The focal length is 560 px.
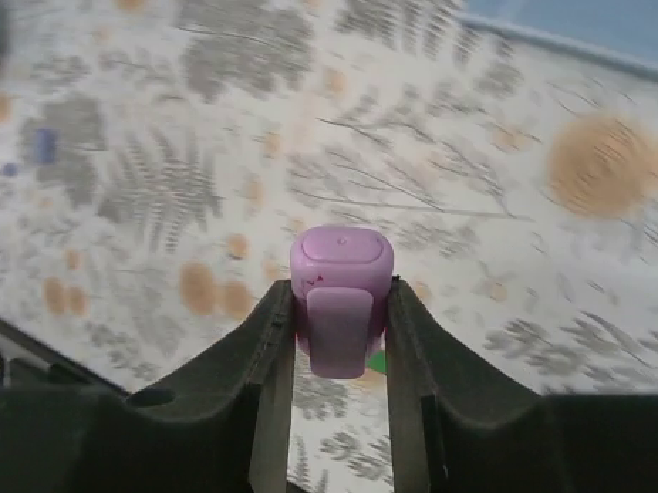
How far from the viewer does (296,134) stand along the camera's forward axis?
34.4 centimetres

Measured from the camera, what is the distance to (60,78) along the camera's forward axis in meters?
0.497

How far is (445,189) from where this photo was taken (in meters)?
0.290

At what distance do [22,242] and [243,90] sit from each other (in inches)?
13.81

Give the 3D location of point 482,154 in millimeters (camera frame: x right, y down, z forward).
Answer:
(77, -46, 275)

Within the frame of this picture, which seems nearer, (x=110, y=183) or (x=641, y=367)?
(x=641, y=367)

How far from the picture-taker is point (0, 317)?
634 millimetres

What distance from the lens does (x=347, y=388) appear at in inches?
13.73

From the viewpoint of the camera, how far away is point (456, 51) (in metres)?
0.275

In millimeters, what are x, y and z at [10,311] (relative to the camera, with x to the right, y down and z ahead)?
(-345, 70, 617)

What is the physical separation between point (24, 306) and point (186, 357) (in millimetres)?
260

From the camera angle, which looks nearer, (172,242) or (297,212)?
(297,212)

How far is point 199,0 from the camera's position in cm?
37.9

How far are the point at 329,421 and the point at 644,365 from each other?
0.192 meters

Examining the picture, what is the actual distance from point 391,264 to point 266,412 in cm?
5.3

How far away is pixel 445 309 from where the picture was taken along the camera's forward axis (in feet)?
0.986

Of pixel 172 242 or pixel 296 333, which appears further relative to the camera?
pixel 172 242

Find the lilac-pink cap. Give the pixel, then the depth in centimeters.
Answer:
(340,277), 12.4 centimeters
